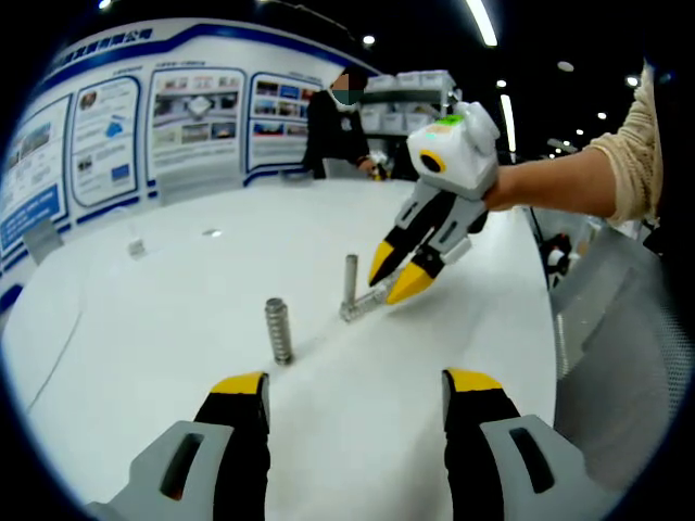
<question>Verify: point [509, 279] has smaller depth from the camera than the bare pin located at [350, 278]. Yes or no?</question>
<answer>no</answer>
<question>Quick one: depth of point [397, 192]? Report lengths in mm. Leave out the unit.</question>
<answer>1029</answer>
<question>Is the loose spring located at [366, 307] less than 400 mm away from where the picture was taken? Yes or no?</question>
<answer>yes</answer>
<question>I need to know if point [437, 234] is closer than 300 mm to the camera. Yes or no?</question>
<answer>yes</answer>
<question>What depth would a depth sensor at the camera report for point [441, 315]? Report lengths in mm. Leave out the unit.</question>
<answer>232</answer>
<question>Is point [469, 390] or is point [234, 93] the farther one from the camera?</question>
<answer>point [234, 93]</answer>
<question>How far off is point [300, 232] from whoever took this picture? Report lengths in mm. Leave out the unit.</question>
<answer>438</answer>
